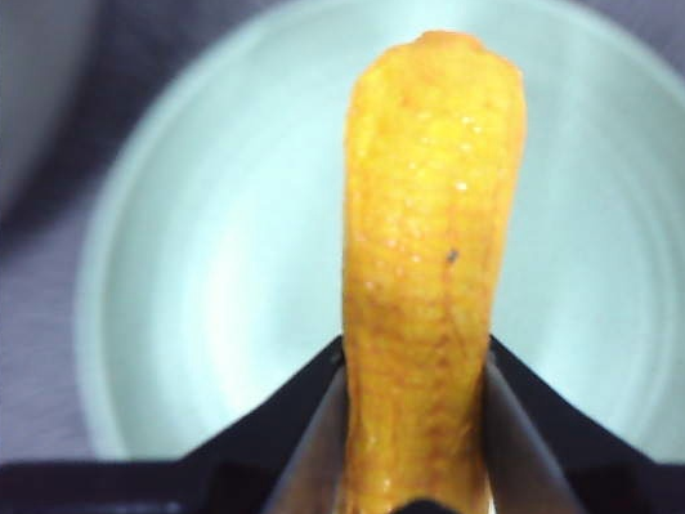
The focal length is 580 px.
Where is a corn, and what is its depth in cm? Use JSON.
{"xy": [428, 254], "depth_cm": 10.0}
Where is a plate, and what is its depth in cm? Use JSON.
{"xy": [636, 280], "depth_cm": 19.8}
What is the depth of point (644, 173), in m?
0.195
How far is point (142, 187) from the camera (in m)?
0.173
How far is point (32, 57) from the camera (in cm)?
14.9
